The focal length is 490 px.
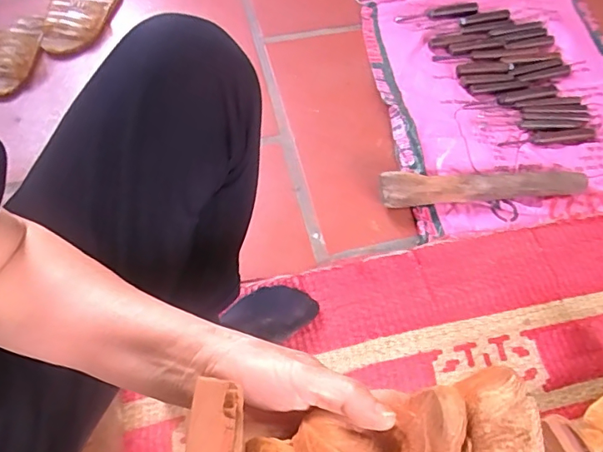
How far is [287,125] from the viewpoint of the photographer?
2.791 feet

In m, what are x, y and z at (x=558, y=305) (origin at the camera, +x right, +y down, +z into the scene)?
(0.353, 0.110, 0.648)

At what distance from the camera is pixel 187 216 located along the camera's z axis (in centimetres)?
38.4

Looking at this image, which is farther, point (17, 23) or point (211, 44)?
point (17, 23)

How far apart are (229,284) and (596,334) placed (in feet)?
1.579

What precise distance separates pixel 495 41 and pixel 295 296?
65.1cm

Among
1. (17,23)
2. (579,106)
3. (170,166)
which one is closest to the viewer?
(170,166)

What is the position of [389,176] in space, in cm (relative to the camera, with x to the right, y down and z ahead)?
(13.5, -7.7, 73.8)

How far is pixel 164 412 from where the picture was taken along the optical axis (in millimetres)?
610

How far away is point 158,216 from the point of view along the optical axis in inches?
14.48

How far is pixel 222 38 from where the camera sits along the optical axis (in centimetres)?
37.1

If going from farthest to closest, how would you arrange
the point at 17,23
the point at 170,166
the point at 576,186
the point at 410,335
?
the point at 17,23 → the point at 576,186 → the point at 410,335 → the point at 170,166

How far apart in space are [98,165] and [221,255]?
146 mm

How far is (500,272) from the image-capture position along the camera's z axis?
0.683 metres

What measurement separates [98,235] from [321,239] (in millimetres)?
403

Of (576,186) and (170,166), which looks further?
(576,186)

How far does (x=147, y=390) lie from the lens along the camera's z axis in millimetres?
328

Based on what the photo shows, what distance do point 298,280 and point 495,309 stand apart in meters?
0.278

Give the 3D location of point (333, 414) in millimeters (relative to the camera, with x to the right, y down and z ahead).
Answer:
(19, 108, 278)

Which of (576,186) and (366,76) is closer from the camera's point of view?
(576,186)

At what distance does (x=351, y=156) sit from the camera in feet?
2.669

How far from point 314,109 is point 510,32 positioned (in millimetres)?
426

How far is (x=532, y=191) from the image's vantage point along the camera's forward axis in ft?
2.390
